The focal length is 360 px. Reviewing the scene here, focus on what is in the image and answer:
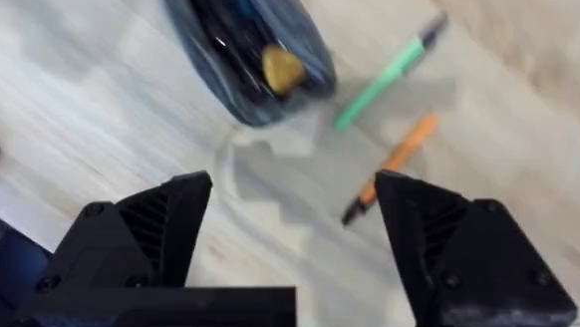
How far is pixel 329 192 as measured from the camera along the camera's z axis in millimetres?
380

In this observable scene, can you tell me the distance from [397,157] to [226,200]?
18.1 centimetres

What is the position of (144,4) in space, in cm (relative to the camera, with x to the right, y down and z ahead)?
(-14.0, -15.3, 34.7)

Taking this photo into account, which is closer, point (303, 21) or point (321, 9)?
point (303, 21)

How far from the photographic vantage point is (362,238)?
39.0 cm

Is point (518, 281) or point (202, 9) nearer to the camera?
point (518, 281)

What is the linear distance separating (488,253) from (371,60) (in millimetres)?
274

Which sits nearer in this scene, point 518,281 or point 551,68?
point 518,281

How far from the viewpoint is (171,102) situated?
0.365 metres

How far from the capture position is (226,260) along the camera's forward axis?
401mm

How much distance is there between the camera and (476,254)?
10.8 cm

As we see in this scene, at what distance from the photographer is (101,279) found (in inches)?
4.75

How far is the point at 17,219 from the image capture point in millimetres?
397

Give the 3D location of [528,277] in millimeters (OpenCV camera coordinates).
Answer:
(65, 31, 100)

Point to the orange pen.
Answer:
(389, 164)

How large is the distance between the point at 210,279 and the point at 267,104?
0.211 metres

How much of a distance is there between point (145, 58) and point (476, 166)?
0.349 m

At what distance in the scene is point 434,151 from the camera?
1.205 ft
